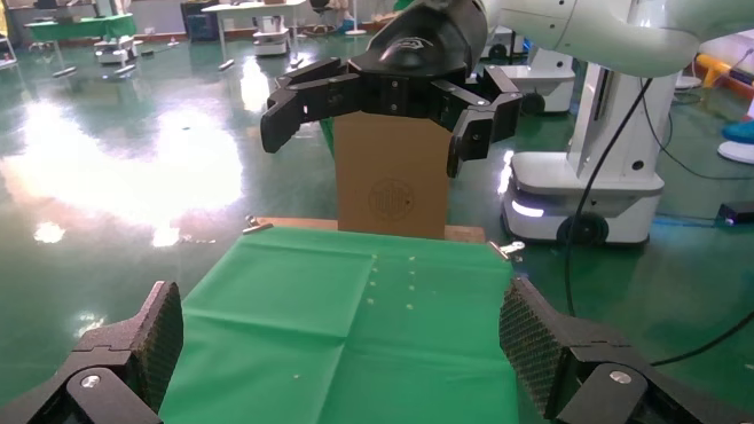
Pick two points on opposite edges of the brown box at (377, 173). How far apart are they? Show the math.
True size ~ 37.9 cm
Edge pixels: (336, 170), (448, 179)
Size in the image = sqrt((448 - 336)**2 + (179 - 170)**2) = 112 px
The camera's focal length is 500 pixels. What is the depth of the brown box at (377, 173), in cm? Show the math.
Distance from the camera = focal length * true size / size in the image = 500 * 37.9 / 112 = 169.2 cm
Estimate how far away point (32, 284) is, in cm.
216.1
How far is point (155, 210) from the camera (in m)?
2.710
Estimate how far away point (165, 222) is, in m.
2.599
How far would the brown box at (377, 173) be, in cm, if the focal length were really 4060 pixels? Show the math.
Distance from the camera = focal length * true size / size in the image = 4060 * 37.9 / 112 = 1373.9 cm
